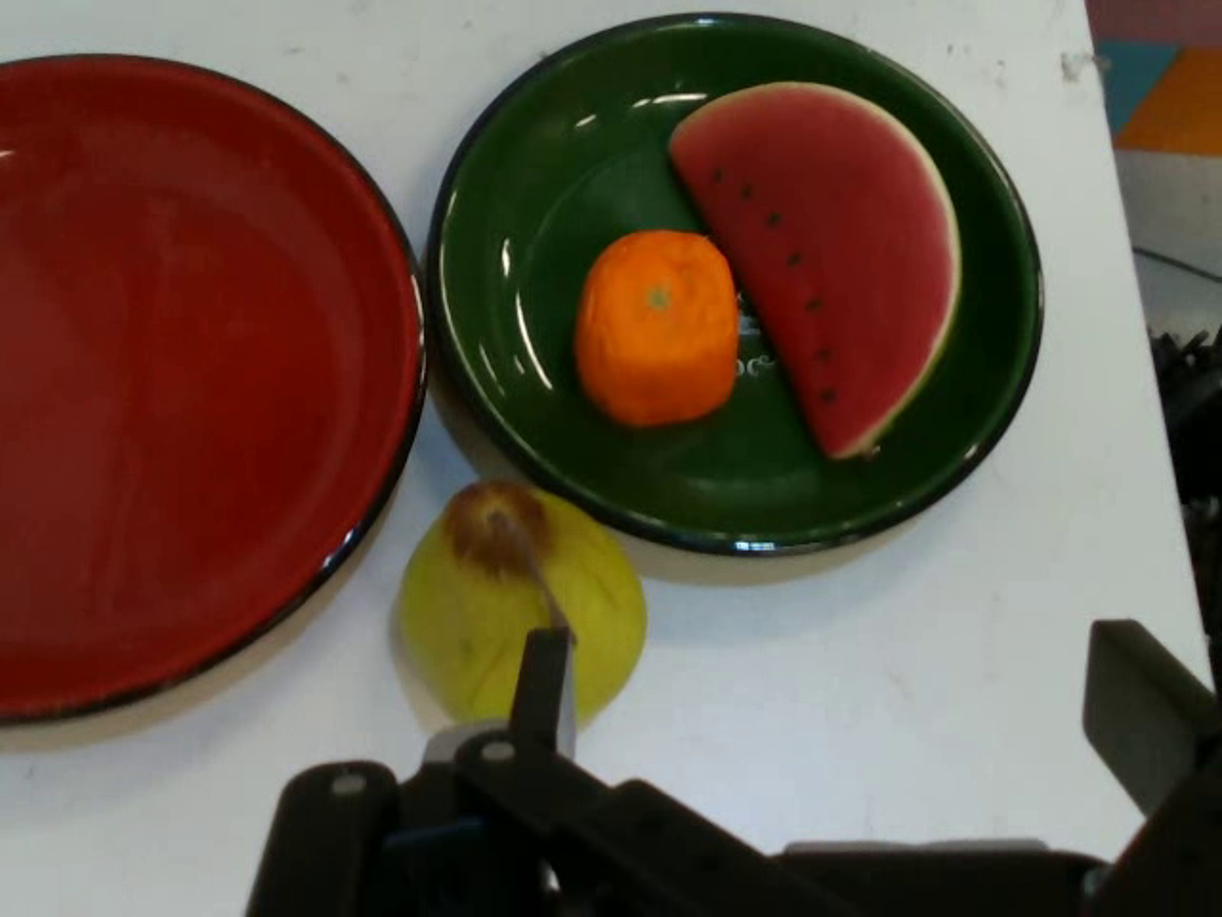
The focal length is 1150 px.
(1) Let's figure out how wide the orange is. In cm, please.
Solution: 5.5
